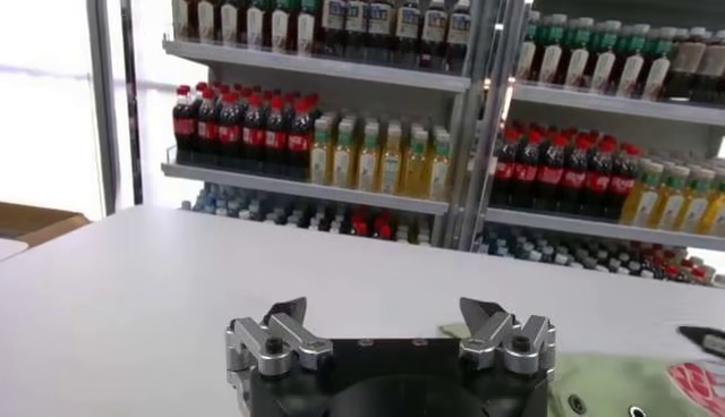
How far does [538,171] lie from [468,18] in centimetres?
48.8

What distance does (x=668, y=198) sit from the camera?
109.1 cm

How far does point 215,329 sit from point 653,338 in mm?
521

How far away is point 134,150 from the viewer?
1.056 meters

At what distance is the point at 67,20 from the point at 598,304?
2304 millimetres

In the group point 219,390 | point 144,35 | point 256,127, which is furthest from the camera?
point 144,35

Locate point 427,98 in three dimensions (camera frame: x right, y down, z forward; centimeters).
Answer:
(22.6, -41.6, 136.1)

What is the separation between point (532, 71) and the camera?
42.18 inches

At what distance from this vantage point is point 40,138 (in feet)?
6.183

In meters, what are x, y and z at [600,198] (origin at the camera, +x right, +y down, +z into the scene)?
(0.714, -0.040, 1.122)

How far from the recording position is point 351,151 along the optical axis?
113.0 cm

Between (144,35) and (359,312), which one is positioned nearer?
(359,312)

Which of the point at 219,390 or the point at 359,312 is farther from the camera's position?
the point at 359,312

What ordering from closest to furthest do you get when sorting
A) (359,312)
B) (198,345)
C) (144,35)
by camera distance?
(198,345) → (359,312) → (144,35)

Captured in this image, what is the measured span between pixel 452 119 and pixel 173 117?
927mm

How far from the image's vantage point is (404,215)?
4.476 ft

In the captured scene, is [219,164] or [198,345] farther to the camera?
[219,164]

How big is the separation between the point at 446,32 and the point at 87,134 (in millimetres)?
1835

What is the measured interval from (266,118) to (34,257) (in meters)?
0.762

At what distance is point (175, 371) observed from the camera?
1.037 ft

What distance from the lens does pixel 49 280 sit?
404mm

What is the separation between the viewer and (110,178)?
1884 millimetres

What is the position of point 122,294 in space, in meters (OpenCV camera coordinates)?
(-0.265, 0.089, 0.402)
